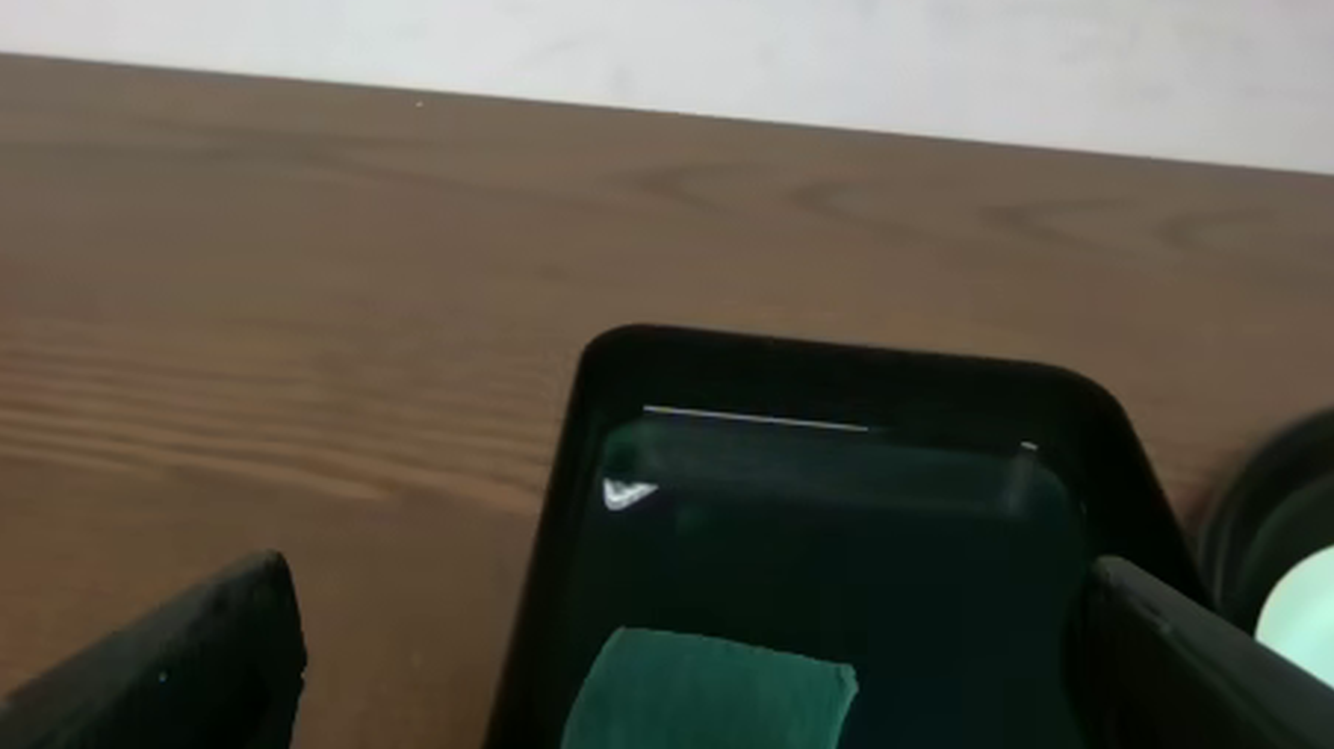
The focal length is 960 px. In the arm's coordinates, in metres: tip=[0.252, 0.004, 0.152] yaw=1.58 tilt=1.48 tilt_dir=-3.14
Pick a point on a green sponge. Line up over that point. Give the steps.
Green sponge: at (709, 718)
Going straight down, the gripper lands: below the picture
Offset right in the picture ≈ 0.018 m
Offset up in the picture ≈ 0.076 m
Picture right, in the arm's axes = (cos(yaw), sin(yaw)) = (cos(1.58), sin(1.58)) = (-0.009, 1.000)
Picture up, in the arm's axes = (-sin(yaw), cos(yaw)) = (-1.000, -0.009)
Move = offset right × picture right + offset up × picture up = 0.018 × (-0.009, 1.000) + 0.076 × (-1.000, -0.009) = (-0.076, 0.017) m
Target = tip + move = (0.252, 0.004) + (-0.076, 0.017) = (0.176, 0.021) m
Length of the move = √((-0.076)² + 0.017²) = 0.078 m
Lined up already (within 0.02 m)? 0.078 ≥ 0.02, so no
